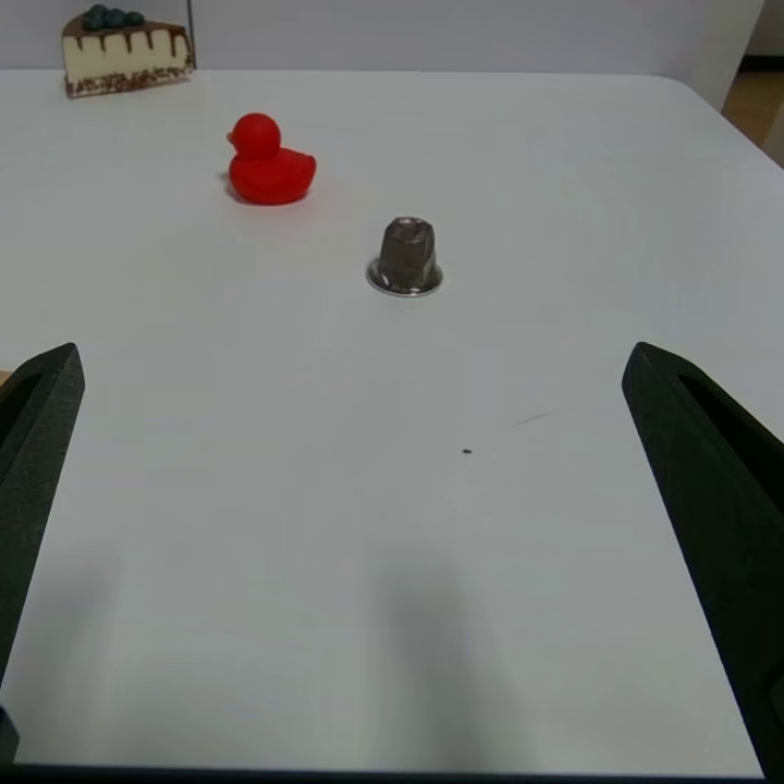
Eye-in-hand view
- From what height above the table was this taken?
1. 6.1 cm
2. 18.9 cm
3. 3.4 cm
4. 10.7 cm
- 2.
